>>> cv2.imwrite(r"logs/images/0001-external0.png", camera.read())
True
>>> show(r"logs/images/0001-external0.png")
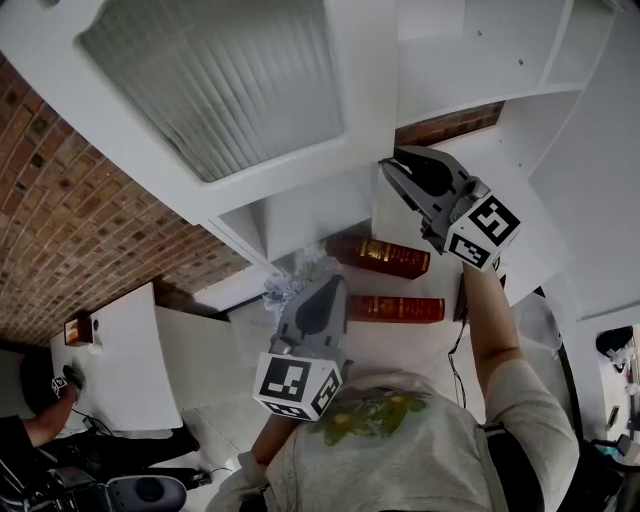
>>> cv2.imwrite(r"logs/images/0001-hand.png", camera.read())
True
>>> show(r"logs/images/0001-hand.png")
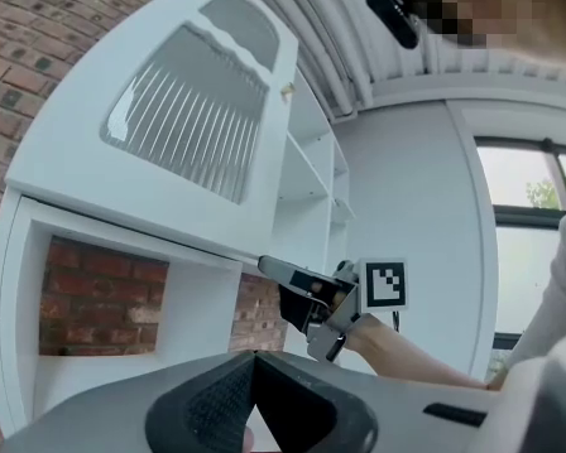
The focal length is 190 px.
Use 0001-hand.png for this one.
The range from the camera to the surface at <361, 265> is 214 millimeters.
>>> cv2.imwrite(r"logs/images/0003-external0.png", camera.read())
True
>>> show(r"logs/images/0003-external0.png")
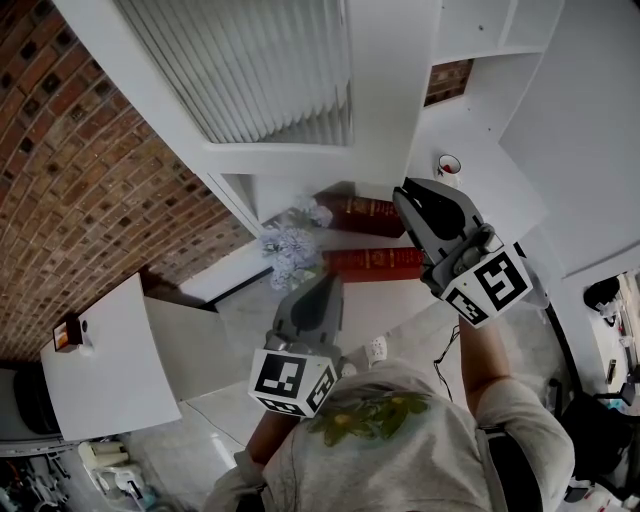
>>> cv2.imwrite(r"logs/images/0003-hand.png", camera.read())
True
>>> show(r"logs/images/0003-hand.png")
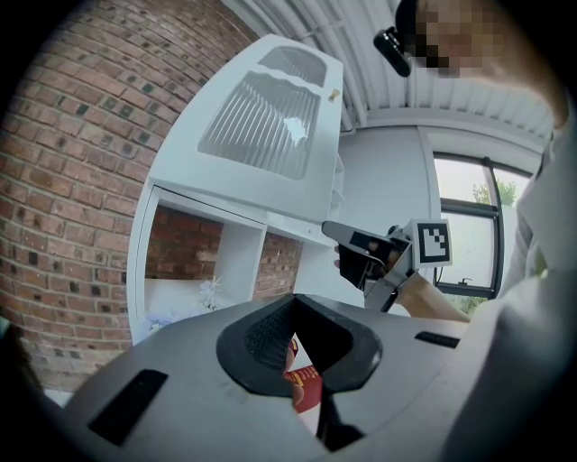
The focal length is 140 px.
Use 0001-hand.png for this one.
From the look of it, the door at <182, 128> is 201 millimeters from the camera.
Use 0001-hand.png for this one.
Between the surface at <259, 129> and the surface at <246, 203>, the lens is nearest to the surface at <246, 203>.
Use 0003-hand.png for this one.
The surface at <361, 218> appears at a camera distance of 1114 millimeters.
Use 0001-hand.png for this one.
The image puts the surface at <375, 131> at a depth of 1365 millimeters.
